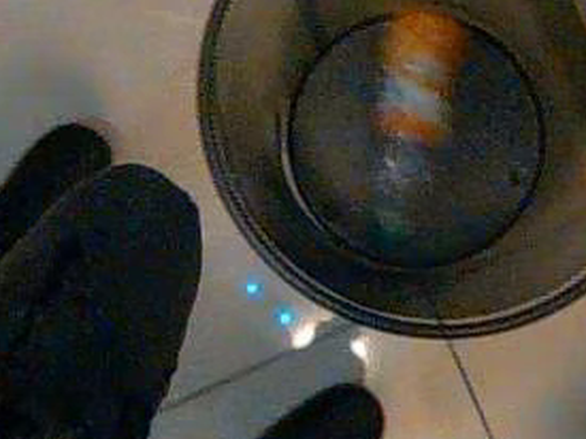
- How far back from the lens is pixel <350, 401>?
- 0.638 m
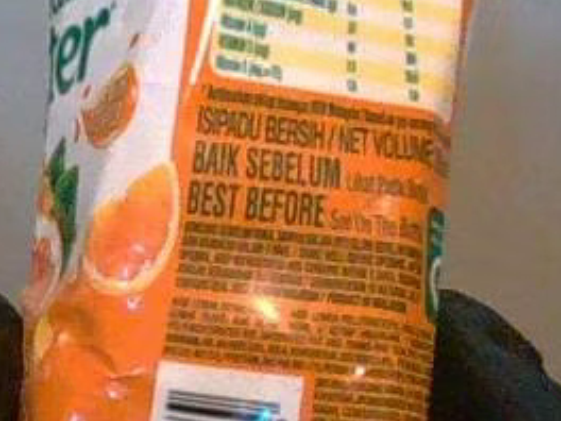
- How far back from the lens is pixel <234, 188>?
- 0.071 m
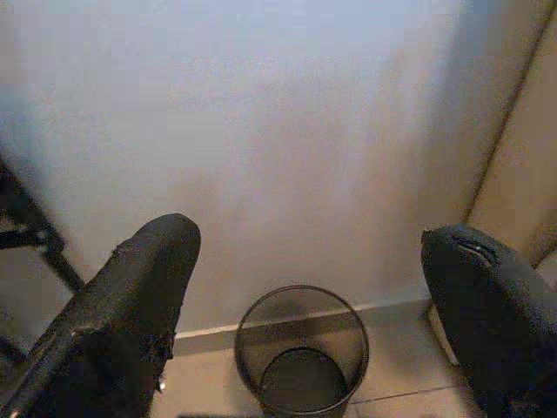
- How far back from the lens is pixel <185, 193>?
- 0.550 m
